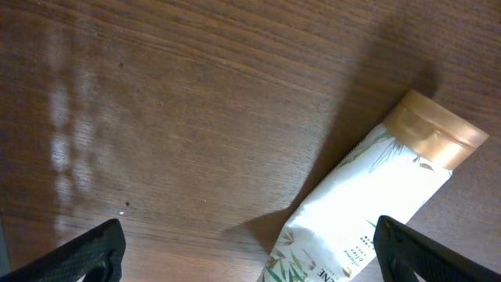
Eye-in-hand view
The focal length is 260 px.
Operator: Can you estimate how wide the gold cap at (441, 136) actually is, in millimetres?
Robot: 27 mm
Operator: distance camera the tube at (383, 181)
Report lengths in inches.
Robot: 6.1 in
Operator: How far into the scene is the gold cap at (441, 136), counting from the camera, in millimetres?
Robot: 134 mm
